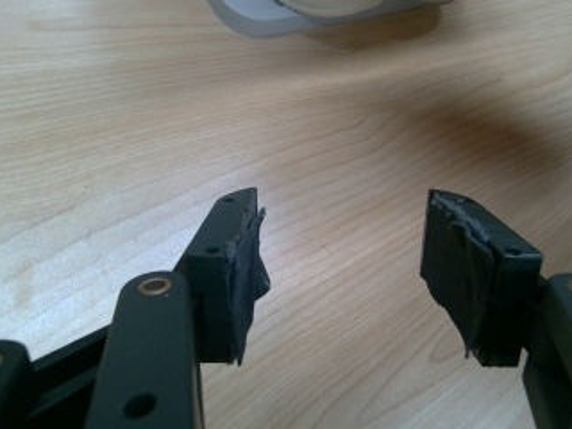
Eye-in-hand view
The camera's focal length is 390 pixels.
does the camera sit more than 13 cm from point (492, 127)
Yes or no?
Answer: yes
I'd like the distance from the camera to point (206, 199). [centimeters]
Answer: Depth: 17.8 cm.
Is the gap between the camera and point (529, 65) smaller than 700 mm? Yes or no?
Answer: yes
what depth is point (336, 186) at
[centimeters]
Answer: Depth: 20.6 cm.
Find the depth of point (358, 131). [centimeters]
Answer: 22.7 cm.
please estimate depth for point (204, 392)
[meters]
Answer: Point (204, 392) sits about 0.146 m away.
